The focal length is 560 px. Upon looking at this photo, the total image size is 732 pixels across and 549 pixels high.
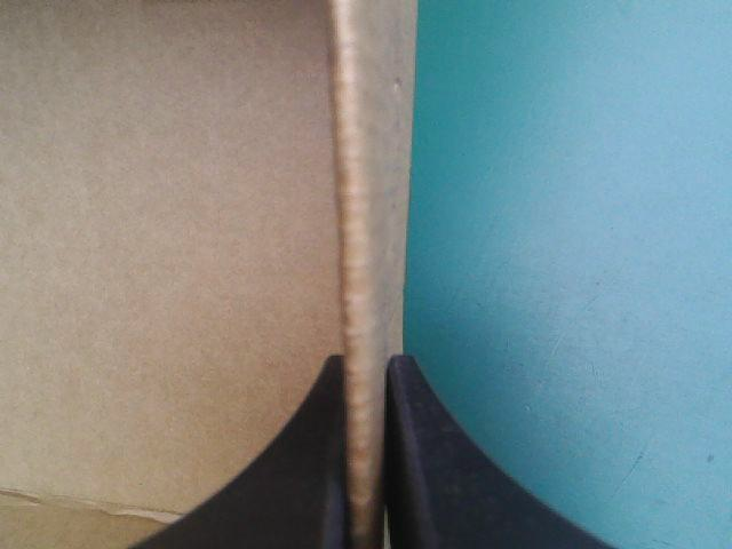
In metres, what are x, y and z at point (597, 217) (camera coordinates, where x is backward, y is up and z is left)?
(-0.387, 0.020, -0.158)

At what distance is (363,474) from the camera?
9.2 centimetres

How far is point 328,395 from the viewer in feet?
0.323

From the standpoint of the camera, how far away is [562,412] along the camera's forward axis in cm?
36.0

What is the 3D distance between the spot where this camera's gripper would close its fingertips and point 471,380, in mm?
274

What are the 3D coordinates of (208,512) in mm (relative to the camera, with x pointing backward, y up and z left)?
(-65, -30, 18)

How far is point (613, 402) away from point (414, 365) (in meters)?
0.289

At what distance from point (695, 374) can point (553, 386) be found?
0.082 metres

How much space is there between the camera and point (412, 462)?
7.9cm

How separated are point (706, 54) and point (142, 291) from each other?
1.288 ft

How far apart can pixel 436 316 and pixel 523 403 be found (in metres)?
0.080

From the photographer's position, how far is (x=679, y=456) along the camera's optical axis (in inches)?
13.14

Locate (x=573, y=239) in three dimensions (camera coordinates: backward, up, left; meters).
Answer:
(-0.388, 0.006, -0.143)

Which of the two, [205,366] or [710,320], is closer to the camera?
[205,366]

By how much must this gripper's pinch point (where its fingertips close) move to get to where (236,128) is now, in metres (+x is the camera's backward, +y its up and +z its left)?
(-0.067, 0.072, 0.044)

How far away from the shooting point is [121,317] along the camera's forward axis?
0.684ft

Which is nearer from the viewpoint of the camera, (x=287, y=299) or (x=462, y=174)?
(x=287, y=299)

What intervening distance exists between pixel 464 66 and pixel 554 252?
0.163 m

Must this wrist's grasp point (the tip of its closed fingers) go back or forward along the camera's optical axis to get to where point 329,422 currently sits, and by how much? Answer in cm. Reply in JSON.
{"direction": "back", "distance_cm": 3.3}

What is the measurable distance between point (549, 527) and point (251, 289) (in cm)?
14.9

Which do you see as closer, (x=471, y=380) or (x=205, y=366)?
(x=205, y=366)

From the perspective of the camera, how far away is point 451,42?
451mm

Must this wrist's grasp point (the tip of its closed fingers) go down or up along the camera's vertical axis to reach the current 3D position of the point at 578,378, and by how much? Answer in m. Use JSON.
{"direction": "down", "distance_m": 0.051}

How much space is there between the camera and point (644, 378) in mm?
352

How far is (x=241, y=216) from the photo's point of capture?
195mm
